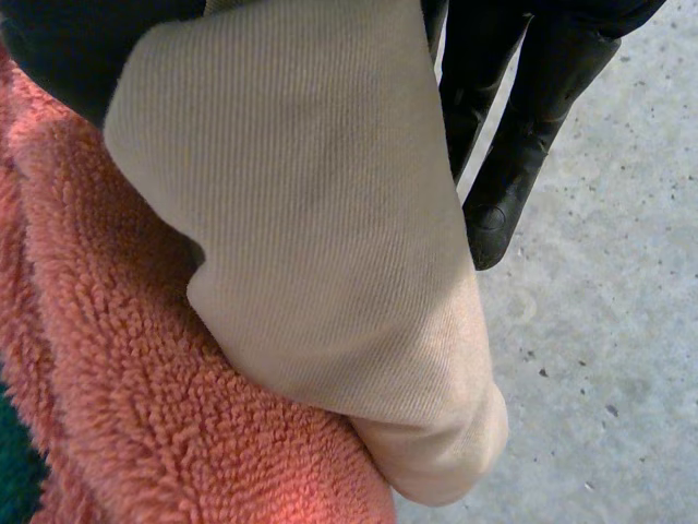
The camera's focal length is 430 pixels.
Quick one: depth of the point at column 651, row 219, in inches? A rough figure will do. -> 17 inches
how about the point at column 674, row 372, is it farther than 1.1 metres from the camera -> no
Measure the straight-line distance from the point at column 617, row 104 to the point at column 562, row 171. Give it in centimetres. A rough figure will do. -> 9 centimetres
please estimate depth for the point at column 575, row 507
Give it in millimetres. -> 443 millimetres
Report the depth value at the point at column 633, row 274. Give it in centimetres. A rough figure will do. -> 44 centimetres
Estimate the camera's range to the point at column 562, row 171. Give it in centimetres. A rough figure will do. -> 47 centimetres
